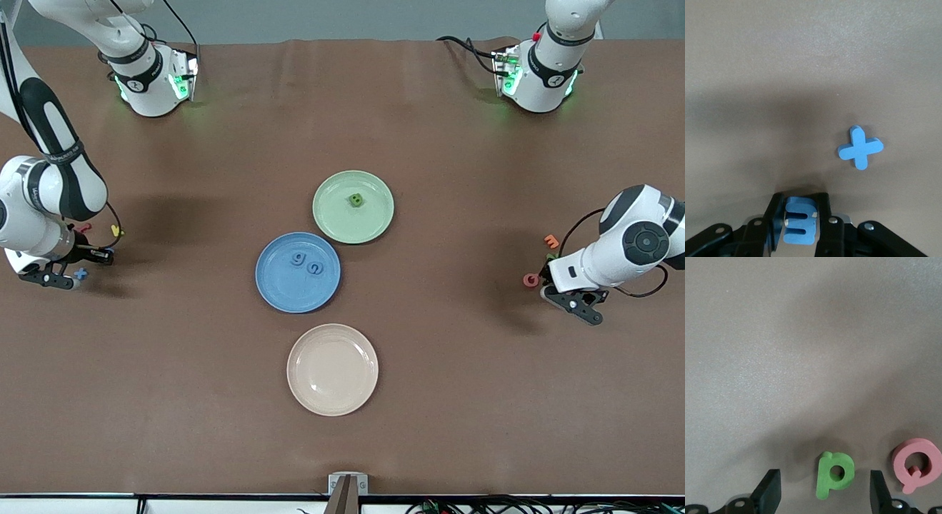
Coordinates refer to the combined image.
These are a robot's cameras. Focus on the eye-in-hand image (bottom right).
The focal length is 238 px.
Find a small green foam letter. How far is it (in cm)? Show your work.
Position in the image: (834, 473)
Edges: (817, 474), (853, 477)
Size in the image = √((853 - 817)² + (477 - 474)²) = 36 px
Actual size ≈ 2.5 cm
Distance = focal length × actual size / size in the image = 238 × 2.5 / 36 = 16.5 cm
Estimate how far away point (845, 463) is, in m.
0.156
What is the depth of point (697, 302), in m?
0.141
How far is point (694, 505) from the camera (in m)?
0.107
